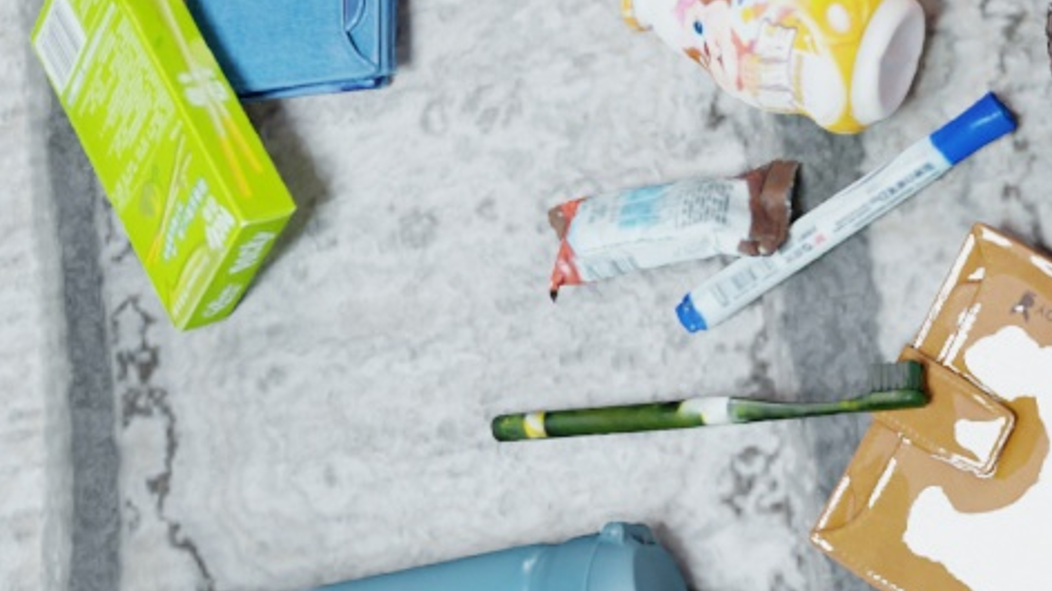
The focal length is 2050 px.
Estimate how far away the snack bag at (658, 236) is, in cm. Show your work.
Opposite edges: (556, 249), (793, 200)
Physical size across the view ~ 9.1 cm
Size in the image = sqrt((793 - 556)**2 + (249 - 200)**2) = 242 px
Distance from the camera = focal length * physical size / size in the image = 2050 * 9.1 / 242 = 77.1 cm
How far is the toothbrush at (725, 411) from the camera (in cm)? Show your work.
Opposite edges: (495, 439), (926, 381)
Physical size across the view ~ 15.9 cm
Size in the image = sqrt((926 - 495)**2 + (439 - 381)**2) = 435 px
Distance from the camera = focal length * physical size / size in the image = 2050 * 15.9 / 435 = 74.9 cm
